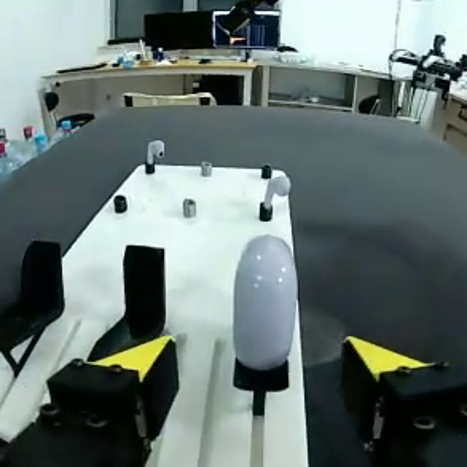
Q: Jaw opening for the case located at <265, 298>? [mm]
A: Roughly 23 mm.
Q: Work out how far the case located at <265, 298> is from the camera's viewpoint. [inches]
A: Roughly 4.6 in.
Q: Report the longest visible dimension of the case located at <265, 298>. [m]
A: Roughly 0.052 m.
